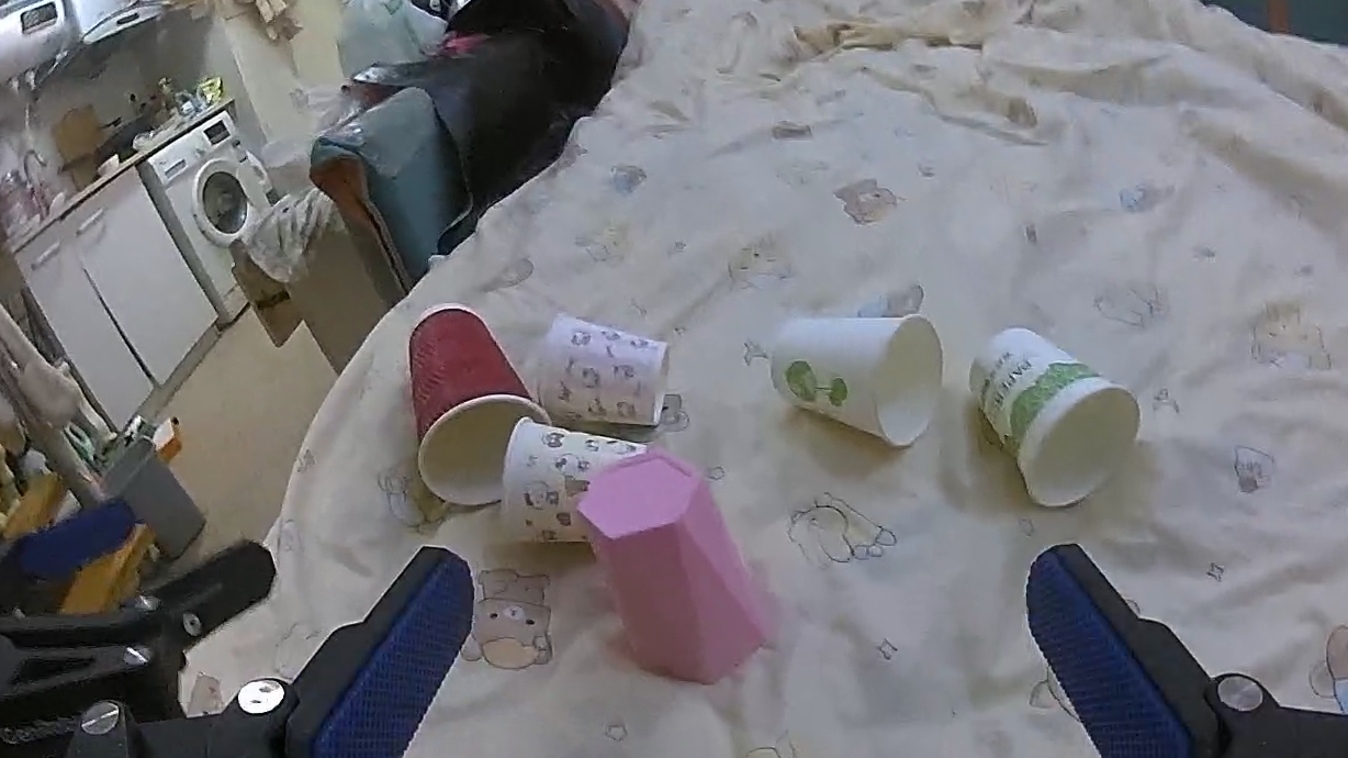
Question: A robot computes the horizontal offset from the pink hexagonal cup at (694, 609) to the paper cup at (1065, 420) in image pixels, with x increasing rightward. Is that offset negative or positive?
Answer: Positive.

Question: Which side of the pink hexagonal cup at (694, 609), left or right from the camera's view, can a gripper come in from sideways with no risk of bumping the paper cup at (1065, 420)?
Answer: Left.

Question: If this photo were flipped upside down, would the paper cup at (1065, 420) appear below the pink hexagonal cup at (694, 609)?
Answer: Yes.

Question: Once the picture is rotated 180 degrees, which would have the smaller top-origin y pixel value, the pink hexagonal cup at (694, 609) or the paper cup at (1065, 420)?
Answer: The pink hexagonal cup.

